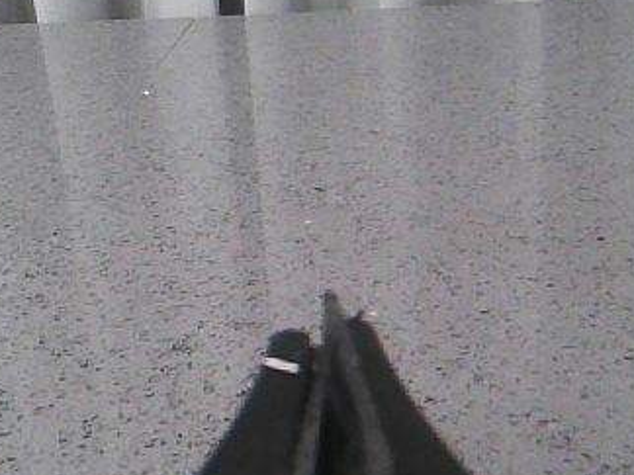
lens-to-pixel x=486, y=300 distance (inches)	13.5
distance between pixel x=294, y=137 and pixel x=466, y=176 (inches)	4.0
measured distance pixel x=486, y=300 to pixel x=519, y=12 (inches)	16.8
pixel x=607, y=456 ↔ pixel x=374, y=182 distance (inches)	7.8
